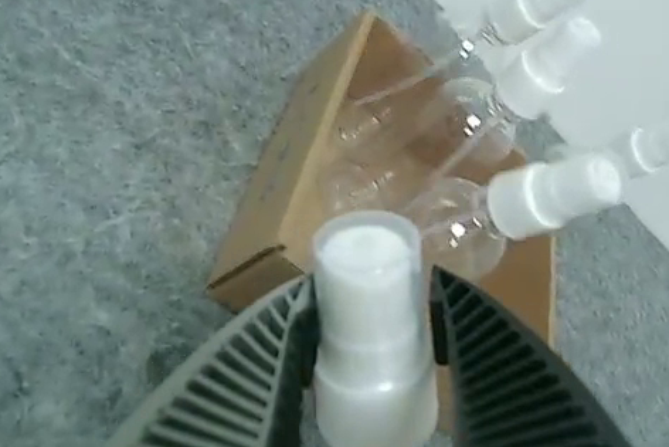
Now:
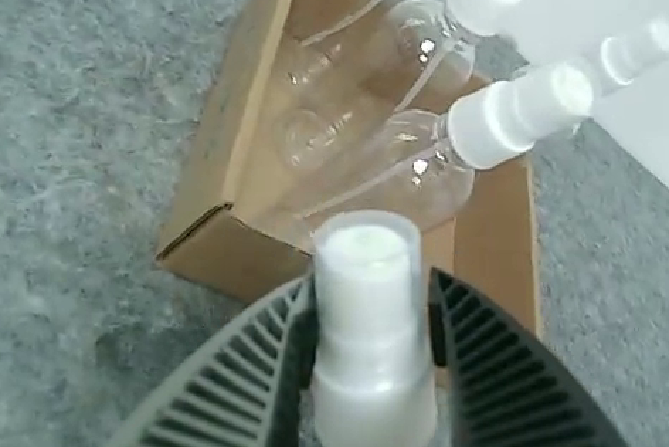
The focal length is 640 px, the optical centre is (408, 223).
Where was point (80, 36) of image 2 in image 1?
[163, 81]
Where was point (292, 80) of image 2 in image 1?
[342, 135]
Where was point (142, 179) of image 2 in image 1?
[202, 214]
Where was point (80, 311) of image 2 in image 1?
[137, 328]
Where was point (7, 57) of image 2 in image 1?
[101, 96]
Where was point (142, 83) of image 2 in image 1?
[211, 127]
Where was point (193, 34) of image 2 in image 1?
[259, 87]
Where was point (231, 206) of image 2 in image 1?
[284, 248]
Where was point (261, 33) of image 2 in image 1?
[322, 94]
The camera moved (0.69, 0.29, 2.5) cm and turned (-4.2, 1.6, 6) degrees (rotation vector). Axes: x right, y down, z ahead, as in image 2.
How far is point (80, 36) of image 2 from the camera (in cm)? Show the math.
Same point in image 1: (163, 81)
Lens distortion: small
Without the rotation = (163, 81) rotated by (4.2, -1.6, -6) degrees = (121, 57)
Shift in x = 121 − 80 = 41 px
Pixels from centre = 121 − 408 = -287 px
Depth = (focal length × move right − pixels from centre × move ahead) / shift = (640 × 0.69 − (-287) × 2.5) / 41 = (441.6 − (-717.5)) / 41 = 1159.1 / 41 = 28.3 cm
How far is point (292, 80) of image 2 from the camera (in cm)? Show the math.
Same point in image 1: (342, 135)
Lens distortion: small
Without the rotation = (342, 135) rotated by (4.2, -1.6, -6) degrees = (311, 95)
Shift in x = 311 − 292 = 19 px
Pixels from centre = 311 − 408 = -97 px
Depth = (focal length × move right − pixels from centre × move ahead) / shift = (640 × 0.69 − (-97) × 2.5) / 19 = (441.6 − (-242.5)) / 19 = 684.1 / 19 = 36.0 cm
